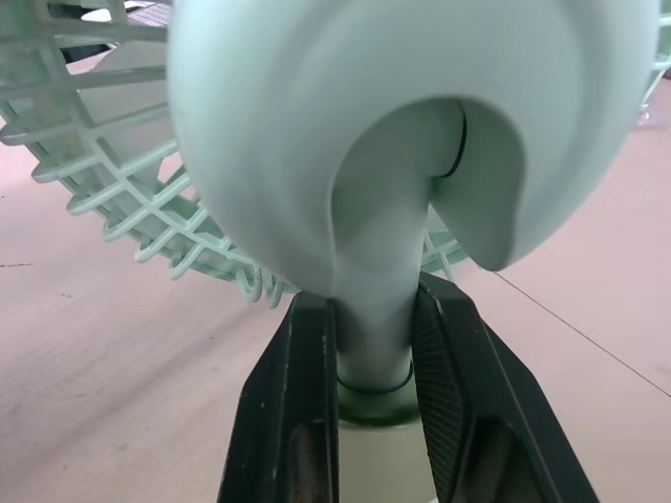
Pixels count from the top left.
[request] Determine whether the spot at pixel (50, 318) is positioned farther from the camera than the spot at pixel (55, 65). Yes or no?
[reply] Yes.
[request] Give the 3D distance separating the spot at pixel (500, 302) and the spot at pixel (120, 481).
[reply] ~21.3 centimeters.
[request] Estimate the camera's range to the spot at pixel (43, 104).
[reply] ~6.9 centimeters.
[request] What's the as-the-crow-flies distance from the spot at pixel (440, 210) to the spot at pixel (101, 184)?
[reply] ~6.4 centimeters.
[request] How far away does the spot at pixel (101, 184) sit from the point where this was shot?
[reply] ~7.9 centimeters.
[request] Given the spot at pixel (440, 210) and the spot at pixel (120, 481), return the one closer to the camera.
[reply] The spot at pixel (440, 210).
